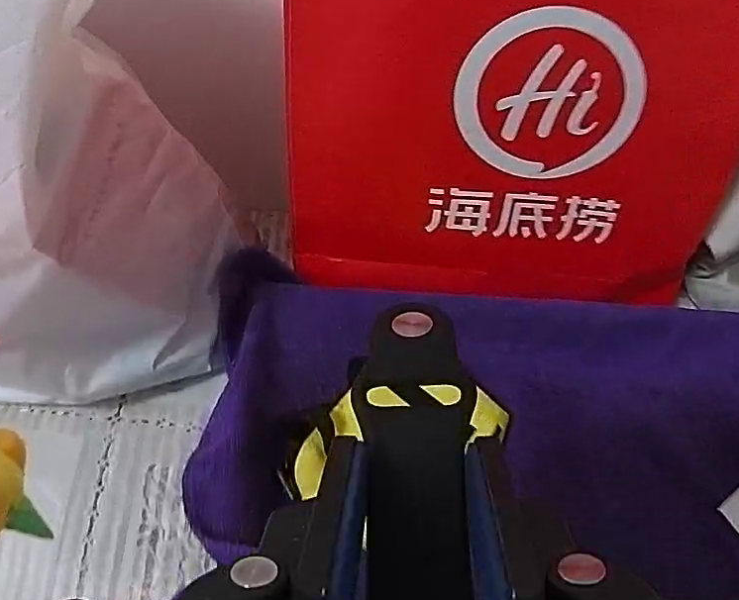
How far does the camera sit from the surface at (719, 497), in centimeters?
Answer: 26.9
Estimate how far from the lens the black-and-yellow strap at (413, 395) is. [centimeters]
Answer: 12.9
the depth at the surface at (231, 70), in centimeters?
Answer: 34.8
What is the distance between the camera and the surface at (127, 358), in centimeters?
Answer: 27.5
Find the distance between the surface at (198, 104) and the camera. [centimeters]
Answer: 36.0
Answer this for the image: the surface at (27, 128) closer to the camera than the surface at (606, 109)? True or false?
Answer: true
For this image, is the surface at (101, 563) less than 15 centimetres away from the camera? True or false?
Answer: false
